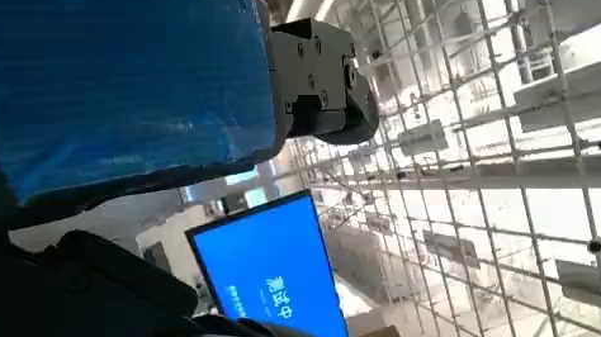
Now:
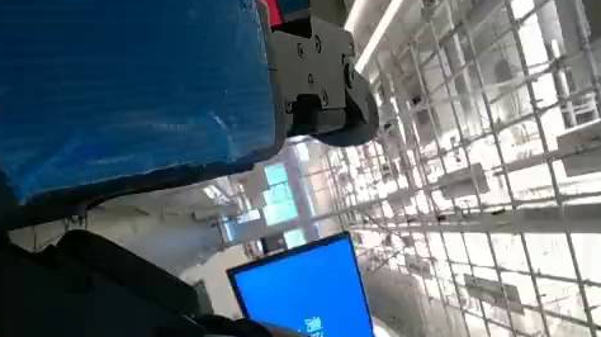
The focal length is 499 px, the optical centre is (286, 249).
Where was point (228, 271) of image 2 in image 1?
[187, 232]
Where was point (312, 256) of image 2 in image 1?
[274, 216]
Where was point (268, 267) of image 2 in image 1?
[228, 228]
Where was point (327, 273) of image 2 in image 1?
[289, 232]
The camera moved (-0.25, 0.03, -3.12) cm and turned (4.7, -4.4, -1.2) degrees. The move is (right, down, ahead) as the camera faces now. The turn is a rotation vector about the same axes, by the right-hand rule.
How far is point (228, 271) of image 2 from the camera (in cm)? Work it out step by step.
Same point in image 1: (187, 232)
Lens distortion: small
Without the rotation = (187, 232) rotated by (-4.7, 4.4, 1.2) degrees = (226, 271)
Disparity in x = 226 - 228 = -2 px, too small to triangulate
Estimated depth ≈ 139.9 cm
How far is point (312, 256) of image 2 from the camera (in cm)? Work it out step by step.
Same point in image 1: (274, 216)
Lens distortion: small
Without the rotation = (274, 216) rotated by (-4.7, 4.4, 1.2) degrees = (313, 257)
Disparity in x = 313 - 312 = 1 px, too small to triangulate
Estimated depth ≈ 142.2 cm
